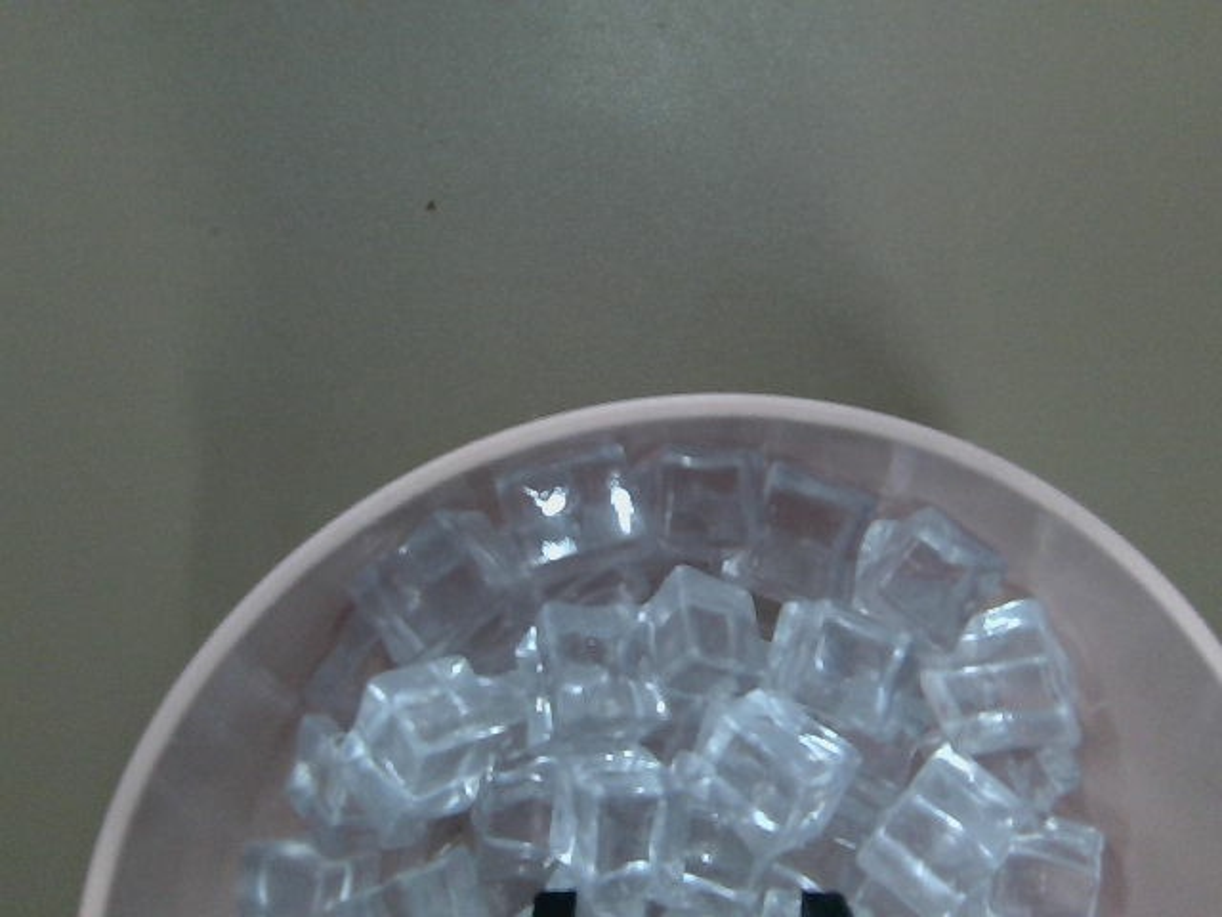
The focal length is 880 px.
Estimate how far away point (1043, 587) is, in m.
0.163
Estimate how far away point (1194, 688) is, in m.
0.158
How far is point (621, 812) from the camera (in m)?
0.172
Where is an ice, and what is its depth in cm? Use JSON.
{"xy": [1003, 692], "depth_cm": 16.6}
